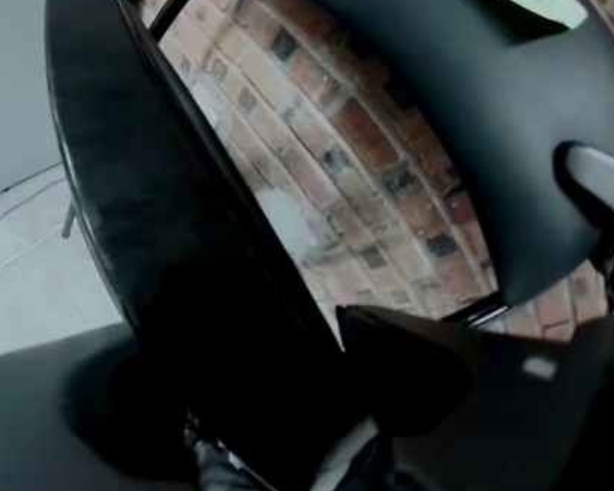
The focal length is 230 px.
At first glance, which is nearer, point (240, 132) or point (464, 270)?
point (464, 270)

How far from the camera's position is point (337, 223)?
1.264 ft

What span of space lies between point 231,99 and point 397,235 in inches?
14.27

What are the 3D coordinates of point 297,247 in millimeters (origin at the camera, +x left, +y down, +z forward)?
(20, 5, 475)

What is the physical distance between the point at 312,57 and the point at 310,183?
19.1 cm

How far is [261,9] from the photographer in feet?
0.68

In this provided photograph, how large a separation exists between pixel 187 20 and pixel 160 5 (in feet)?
0.37

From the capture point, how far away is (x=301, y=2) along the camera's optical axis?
18.5 centimetres

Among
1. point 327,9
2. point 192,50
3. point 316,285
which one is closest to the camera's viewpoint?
point 327,9

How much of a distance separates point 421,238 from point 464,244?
0.201 feet

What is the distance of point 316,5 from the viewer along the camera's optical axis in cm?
18.3

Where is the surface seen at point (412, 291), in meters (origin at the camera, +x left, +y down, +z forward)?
(-0.182, 0.082, 0.390)

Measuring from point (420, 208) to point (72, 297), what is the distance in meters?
0.85

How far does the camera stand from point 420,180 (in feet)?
0.90

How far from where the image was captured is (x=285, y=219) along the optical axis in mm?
444

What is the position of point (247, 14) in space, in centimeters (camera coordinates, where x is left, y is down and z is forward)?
(7.4, -33.9, 21.7)

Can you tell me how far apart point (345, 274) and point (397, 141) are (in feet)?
0.88

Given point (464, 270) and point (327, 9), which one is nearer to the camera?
point (327, 9)

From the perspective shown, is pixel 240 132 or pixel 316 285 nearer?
pixel 240 132

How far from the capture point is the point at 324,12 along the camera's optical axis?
18.7cm

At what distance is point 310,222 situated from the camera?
415 mm

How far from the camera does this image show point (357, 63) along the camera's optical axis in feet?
0.71

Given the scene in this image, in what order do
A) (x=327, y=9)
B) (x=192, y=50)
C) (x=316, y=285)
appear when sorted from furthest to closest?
(x=316, y=285)
(x=192, y=50)
(x=327, y=9)
